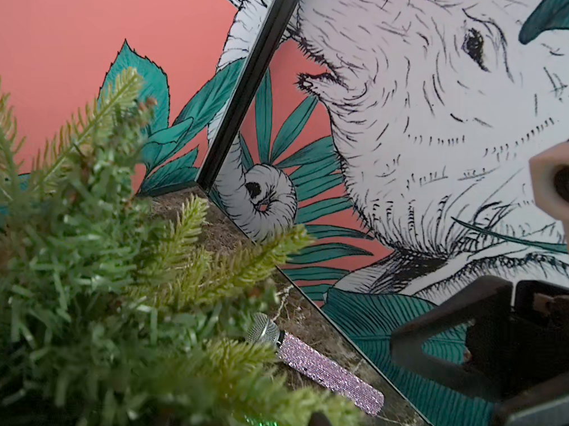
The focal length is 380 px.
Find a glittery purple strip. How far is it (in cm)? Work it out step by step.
Location: (298, 353)
Endpoints: (281, 344), (381, 409)
Size in pixels = √((381 - 281)² + (409 - 344)²) = 119 px
Real size ≈ 18.4 cm
Distance = focal length × real size / size in pixels = 380 × 18.4 / 119 = 58.8 cm
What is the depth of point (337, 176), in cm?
71.7
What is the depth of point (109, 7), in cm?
48.9
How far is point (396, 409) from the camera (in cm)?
63.2
